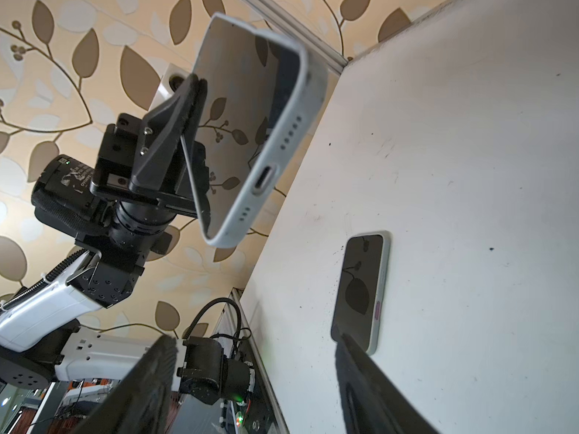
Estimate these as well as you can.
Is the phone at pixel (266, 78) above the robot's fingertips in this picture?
yes
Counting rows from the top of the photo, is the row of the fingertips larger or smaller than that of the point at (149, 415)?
smaller
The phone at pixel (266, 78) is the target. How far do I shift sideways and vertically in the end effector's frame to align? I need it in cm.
right 0.5 centimeters, up 8.6 centimeters
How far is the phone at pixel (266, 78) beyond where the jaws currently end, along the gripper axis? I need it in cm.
3.3 centimeters
